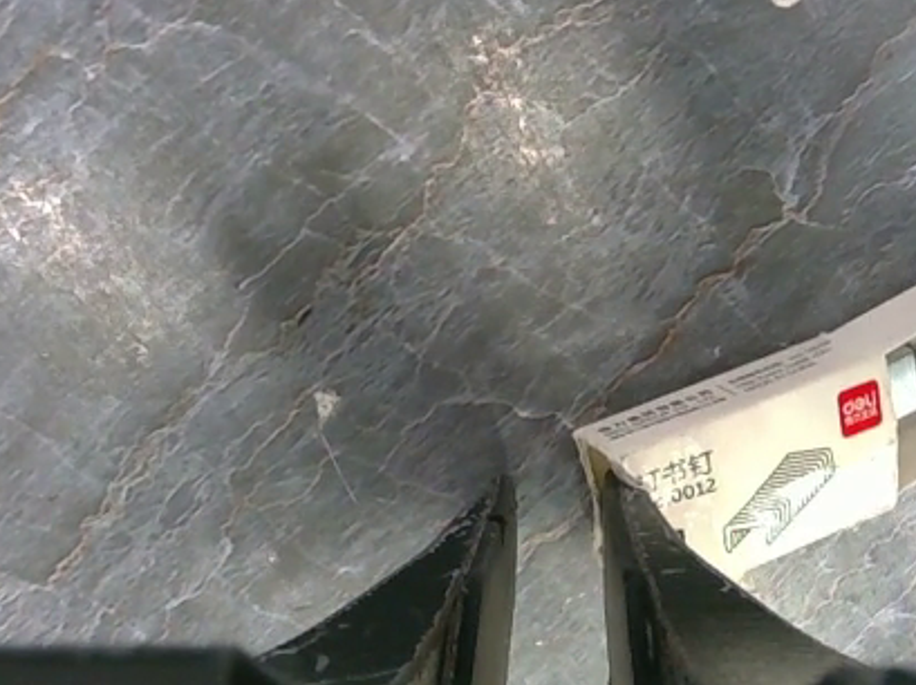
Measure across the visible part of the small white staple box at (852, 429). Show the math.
Real size ≈ 3.2 cm
Endpoints: (813, 341), (888, 508)
Apparent size = √((888 − 813)² + (508 − 341)²) = 183 px
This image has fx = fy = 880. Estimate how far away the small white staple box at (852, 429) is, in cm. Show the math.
Distance from the camera = focal length × real size ÷ apparent size = 880 × 3.2 ÷ 183 = 15.4 cm
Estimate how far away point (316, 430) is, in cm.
13.9
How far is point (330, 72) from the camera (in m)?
0.123
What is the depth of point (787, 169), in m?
0.148
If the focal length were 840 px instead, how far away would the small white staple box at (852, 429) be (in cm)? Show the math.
Distance from the camera = focal length × real size ÷ apparent size = 840 × 3.2 ÷ 183 = 14.7 cm
